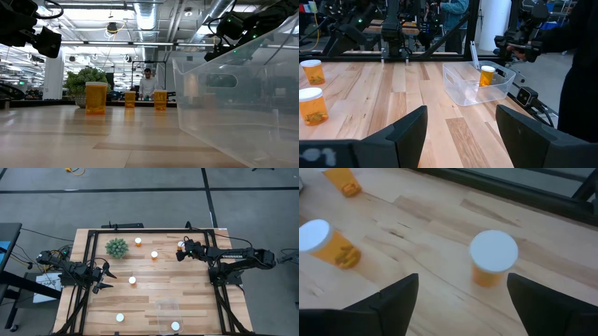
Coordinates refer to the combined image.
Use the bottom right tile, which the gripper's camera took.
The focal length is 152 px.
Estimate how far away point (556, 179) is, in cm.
24.6
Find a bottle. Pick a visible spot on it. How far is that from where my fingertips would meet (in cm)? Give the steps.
Where the fingertips would meet: pixel (464, 279), depth ≈ 10.9 cm
Bottle: pixel (492, 263), depth ≈ 13.9 cm
Forward = object depth − fingertip depth = 13.9 − 10.9 = 3.0 cm
Right of the fingertips ≈ 3.0 cm
Down from the fingertips ≈ -0.9 cm
Total distance = √(forward² + right² + down²) = √(3.0² + 3.0² + (-0.9)²) = 4.3 cm
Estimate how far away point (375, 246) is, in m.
0.242
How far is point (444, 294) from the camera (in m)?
0.196
